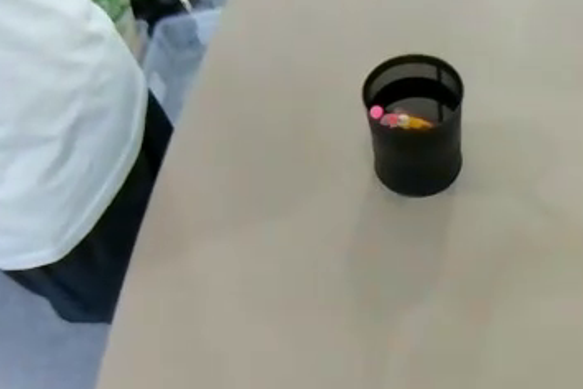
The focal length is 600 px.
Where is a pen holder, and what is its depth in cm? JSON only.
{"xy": [412, 94], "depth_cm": 51.1}
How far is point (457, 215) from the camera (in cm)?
52.8
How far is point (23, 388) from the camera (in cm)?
153.0
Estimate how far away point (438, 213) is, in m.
0.531
